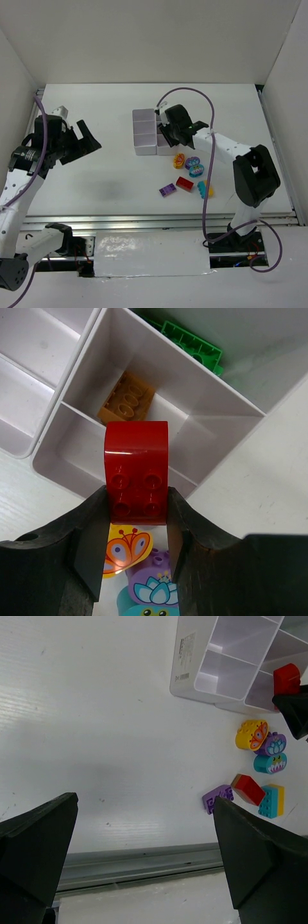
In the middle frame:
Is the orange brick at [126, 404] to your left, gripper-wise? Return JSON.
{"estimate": true}
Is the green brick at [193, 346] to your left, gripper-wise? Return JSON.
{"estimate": false}
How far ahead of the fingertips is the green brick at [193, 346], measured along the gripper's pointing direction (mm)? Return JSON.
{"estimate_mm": 102}
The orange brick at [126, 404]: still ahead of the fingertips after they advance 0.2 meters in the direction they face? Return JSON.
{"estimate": false}
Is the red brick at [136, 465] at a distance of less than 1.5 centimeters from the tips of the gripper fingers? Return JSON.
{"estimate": false}
